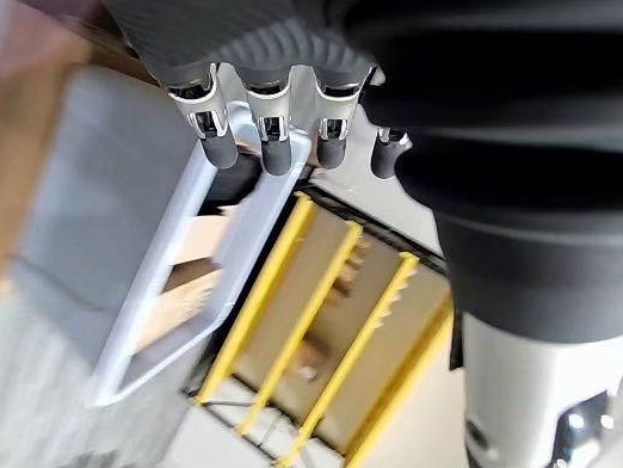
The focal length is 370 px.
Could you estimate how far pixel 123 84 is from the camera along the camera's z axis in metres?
0.536

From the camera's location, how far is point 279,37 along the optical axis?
0.259ft

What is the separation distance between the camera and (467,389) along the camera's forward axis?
84 mm

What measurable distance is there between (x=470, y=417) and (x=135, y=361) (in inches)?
25.68

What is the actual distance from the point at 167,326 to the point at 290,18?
70.7 centimetres

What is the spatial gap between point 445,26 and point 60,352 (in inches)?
54.81

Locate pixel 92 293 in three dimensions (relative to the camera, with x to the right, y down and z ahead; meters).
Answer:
(-0.319, 0.086, 0.530)

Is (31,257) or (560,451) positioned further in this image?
(31,257)

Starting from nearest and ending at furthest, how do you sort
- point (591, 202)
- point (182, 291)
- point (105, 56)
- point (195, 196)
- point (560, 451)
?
point (591, 202) → point (560, 451) → point (195, 196) → point (105, 56) → point (182, 291)

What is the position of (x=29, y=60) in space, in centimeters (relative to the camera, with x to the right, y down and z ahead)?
(-44.6, -27.4, 58.2)

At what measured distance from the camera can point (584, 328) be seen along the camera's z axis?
0.062 metres

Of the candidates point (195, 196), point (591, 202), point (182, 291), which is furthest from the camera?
point (182, 291)

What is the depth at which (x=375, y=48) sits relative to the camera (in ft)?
0.203

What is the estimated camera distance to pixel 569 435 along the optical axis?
7.1cm

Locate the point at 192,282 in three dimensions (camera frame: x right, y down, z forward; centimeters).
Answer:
(-21.8, 8.9, 67.3)

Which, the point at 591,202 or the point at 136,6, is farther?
the point at 136,6

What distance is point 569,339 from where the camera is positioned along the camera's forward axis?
63 mm

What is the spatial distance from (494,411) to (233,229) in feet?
2.453

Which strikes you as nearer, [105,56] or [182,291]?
[105,56]

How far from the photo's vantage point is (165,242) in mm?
472

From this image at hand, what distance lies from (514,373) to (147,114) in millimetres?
566

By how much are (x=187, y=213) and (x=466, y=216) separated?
448mm

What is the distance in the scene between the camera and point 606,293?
0.058m
